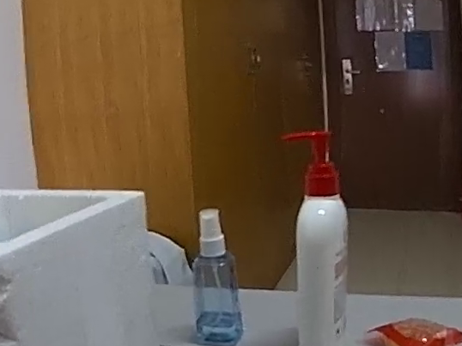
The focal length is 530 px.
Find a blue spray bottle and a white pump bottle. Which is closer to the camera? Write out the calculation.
Blue spray bottle: pixel (215, 288), depth ≈ 48.8 cm
White pump bottle: pixel (320, 270), depth ≈ 41.7 cm
Comparison: 41.7 < 48.8
Answer: white pump bottle
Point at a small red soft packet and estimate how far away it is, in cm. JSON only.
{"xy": [417, 339], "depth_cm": 43.1}
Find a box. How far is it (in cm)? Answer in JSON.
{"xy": [18, 322], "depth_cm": 29.1}
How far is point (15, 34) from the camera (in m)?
1.565
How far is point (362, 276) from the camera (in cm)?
265.1
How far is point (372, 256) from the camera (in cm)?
292.2
